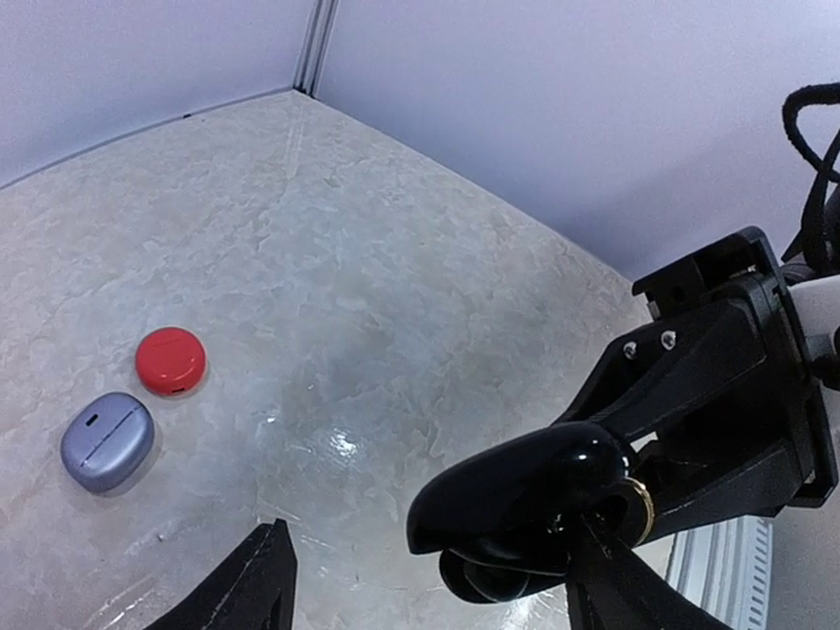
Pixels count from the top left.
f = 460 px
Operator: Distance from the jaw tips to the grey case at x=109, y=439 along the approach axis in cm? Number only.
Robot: 9.8
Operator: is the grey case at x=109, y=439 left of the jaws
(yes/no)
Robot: yes
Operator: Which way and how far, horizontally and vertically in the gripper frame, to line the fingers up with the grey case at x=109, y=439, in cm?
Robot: left: 17.4; down: 6.7
